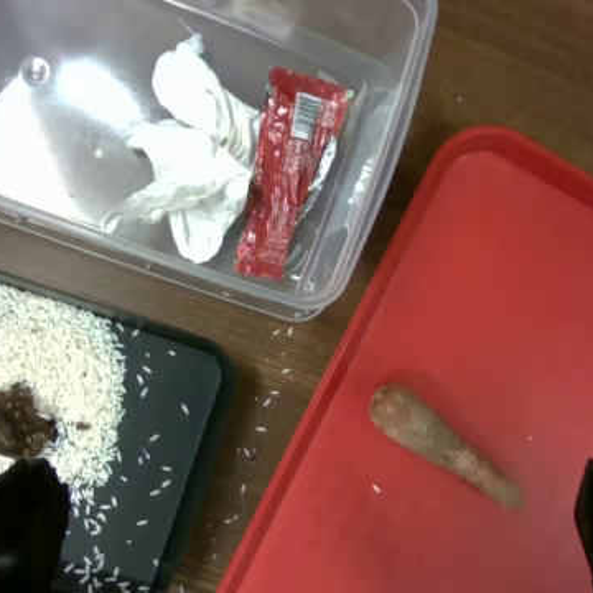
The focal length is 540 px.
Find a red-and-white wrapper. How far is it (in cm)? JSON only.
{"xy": [292, 157], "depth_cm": 33.7}
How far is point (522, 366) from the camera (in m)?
0.37
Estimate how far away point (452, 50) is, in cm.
38.3
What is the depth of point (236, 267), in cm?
34.0
